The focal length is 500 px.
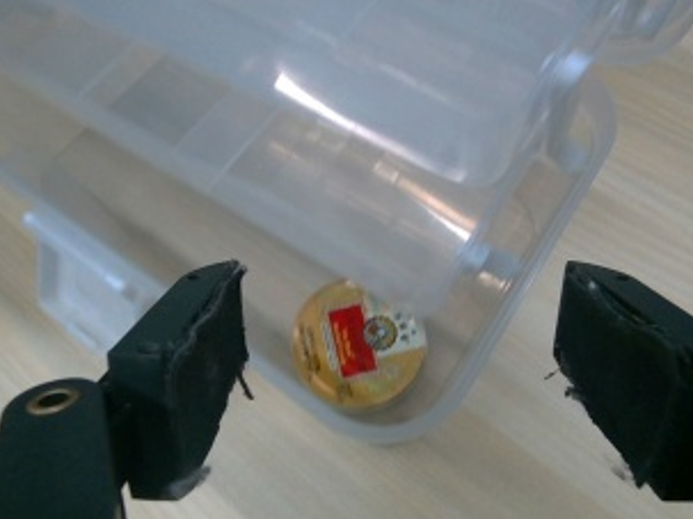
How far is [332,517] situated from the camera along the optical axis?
0.242m

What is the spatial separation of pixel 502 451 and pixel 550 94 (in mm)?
238

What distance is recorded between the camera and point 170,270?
1.002 feet

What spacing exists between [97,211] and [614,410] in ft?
1.071

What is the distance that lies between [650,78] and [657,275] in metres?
0.152

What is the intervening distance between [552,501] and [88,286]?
244 millimetres

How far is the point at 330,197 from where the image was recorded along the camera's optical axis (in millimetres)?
319

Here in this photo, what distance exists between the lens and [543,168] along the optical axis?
318mm

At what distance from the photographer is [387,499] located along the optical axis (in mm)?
244

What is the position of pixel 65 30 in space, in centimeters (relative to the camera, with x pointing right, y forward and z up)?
(-22.4, 40.1, 18.3)

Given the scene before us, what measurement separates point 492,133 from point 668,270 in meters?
0.136

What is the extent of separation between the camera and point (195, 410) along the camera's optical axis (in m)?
0.077

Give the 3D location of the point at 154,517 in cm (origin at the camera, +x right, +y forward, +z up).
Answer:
(-9.6, 24.8, -12.9)

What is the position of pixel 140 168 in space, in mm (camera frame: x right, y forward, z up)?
(-139, 340, 62)

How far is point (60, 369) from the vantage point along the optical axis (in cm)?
28.5

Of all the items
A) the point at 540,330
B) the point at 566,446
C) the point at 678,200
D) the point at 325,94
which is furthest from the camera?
the point at 325,94

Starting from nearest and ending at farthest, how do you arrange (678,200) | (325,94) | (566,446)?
(566,446), (678,200), (325,94)

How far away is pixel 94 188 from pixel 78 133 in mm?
51

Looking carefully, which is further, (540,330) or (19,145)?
(19,145)

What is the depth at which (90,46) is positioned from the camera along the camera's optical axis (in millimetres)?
392

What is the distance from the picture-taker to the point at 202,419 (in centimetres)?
8.0

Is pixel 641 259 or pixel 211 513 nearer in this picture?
pixel 211 513

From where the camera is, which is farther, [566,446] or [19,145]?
[19,145]
